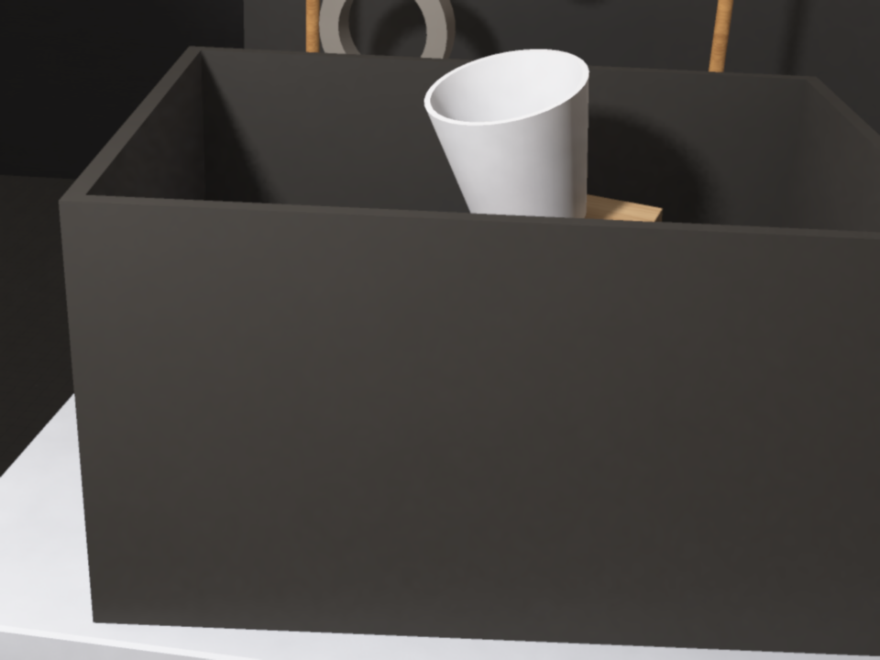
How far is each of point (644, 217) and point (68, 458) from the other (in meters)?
0.372

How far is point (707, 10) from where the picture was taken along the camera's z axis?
1136mm

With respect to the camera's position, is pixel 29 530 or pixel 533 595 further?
pixel 29 530

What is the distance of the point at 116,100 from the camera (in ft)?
13.178

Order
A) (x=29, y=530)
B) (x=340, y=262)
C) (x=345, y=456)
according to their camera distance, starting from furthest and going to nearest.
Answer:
(x=29, y=530) > (x=345, y=456) > (x=340, y=262)

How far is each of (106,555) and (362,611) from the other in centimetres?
12.7

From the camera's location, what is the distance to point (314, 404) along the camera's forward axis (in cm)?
58.4

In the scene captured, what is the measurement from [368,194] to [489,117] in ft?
0.450

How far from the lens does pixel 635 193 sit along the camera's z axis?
84.6 centimetres

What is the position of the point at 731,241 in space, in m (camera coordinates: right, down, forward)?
(0.124, -0.038, 0.549)

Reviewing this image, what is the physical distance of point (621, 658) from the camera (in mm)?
630

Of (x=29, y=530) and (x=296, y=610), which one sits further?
(x=29, y=530)

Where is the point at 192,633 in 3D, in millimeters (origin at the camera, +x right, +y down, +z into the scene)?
(-121, 149, 632)

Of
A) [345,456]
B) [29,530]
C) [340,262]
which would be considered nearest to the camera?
[340,262]

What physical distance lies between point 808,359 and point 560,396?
0.111 meters

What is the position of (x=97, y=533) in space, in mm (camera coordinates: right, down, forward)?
(-163, 97, 614)

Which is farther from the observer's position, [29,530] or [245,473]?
[29,530]

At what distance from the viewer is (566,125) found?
66.9 cm

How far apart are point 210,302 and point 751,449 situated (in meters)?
0.255

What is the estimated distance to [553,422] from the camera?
1.925 ft

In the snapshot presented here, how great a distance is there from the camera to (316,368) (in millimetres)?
576

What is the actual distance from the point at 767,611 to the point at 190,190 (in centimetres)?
42.0

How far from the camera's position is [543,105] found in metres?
0.732
